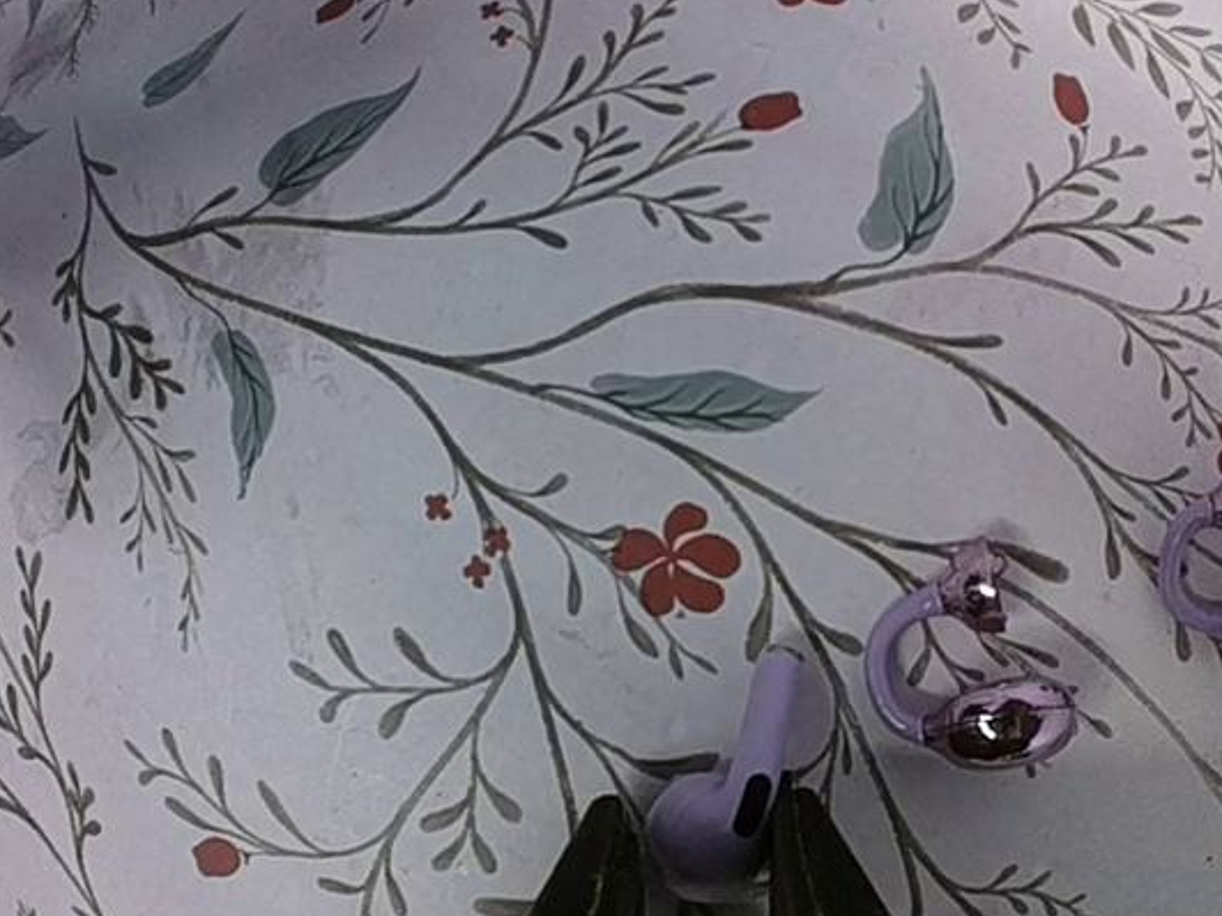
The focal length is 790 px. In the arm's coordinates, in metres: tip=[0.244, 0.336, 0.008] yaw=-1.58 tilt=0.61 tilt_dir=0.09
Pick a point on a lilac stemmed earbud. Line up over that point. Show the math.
Lilac stemmed earbud: pixel (730, 785)
Spot straight below the gripper: (702, 824)
Error right in the image ≈ 0.004 m
Error up in the image ≈ 0.007 m
Image right, in the arm's axes = (cos(yaw), sin(yaw)) = (cos(-1.58), sin(-1.58)) = (-0.009, -1.000)
Image up, in the arm's axes = (-sin(yaw), cos(yaw)) = (1.000, -0.009)
Move = error right × image right + error up × image up = 0.004 × (-0.009, -1.000) + 0.007 × (1.000, -0.009) = (0.007, -0.004) m
Goal = tip + move = (0.244, 0.336) + (0.007, -0.004) = (0.251, 0.332) m
Distance to move = √(0.007² + (-0.004)²) = 0.008 m
Lined up to begin with (within 0.02 m)? 0.008 < 0.02, so yes
